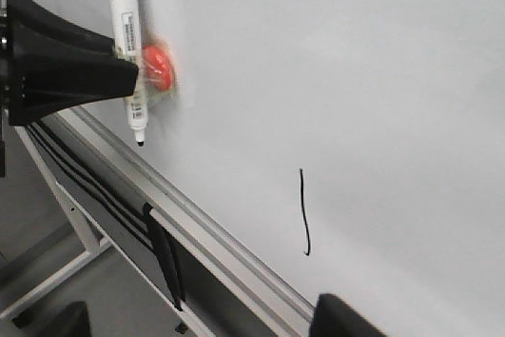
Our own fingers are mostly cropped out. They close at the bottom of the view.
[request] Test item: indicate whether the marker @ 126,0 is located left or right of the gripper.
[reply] Left for the marker @ 126,0.
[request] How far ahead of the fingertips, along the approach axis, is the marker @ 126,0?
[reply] 17.0 centimetres more.
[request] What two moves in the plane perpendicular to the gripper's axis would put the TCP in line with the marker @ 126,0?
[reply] Move the gripper 3.9 centimetres to the left and 8.5 centimetres up.
